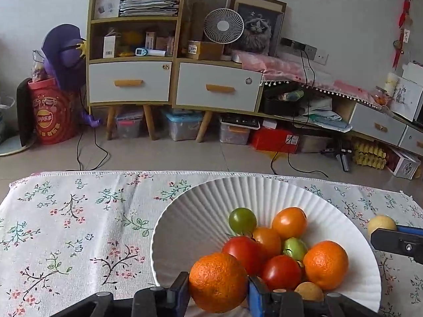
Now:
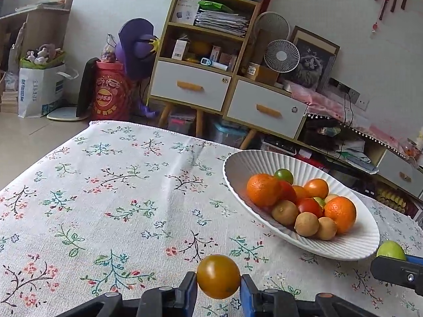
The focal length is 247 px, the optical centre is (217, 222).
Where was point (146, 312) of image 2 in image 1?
on the gripper
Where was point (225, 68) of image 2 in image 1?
[163, 53]
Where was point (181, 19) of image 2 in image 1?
[104, 14]
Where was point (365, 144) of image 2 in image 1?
[333, 101]
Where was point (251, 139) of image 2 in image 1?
[208, 122]
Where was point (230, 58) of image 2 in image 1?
[166, 41]
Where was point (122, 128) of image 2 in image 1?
[40, 187]
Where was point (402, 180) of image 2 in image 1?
[378, 131]
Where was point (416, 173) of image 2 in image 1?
[392, 122]
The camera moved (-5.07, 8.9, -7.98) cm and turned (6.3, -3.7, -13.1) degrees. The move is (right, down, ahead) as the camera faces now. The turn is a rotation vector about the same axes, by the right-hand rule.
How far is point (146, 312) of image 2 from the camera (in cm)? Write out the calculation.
Match in image 1: it moves with the camera, so can't triangulate
Depth by eye ≈ 8.2 cm
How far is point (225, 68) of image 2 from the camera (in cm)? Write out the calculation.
Match in image 1: (163, 53)
Lens distortion: too large to triangulate
Depth by eye ≈ 98.4 cm
